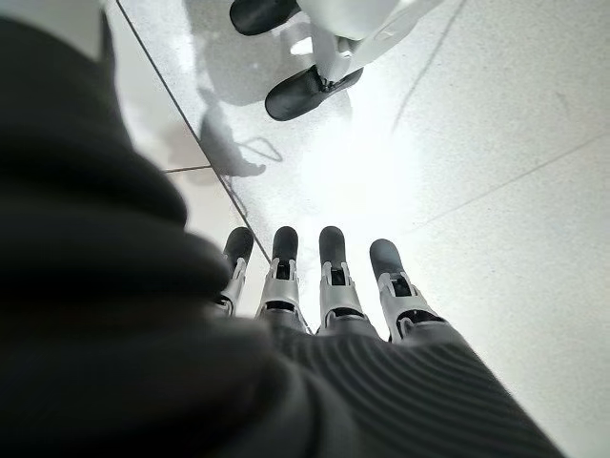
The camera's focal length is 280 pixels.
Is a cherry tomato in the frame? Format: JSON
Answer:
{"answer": false}
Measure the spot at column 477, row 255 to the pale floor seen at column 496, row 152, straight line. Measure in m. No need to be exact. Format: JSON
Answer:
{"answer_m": 0.20}
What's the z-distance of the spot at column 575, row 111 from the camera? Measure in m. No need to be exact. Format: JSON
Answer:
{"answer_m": 0.49}
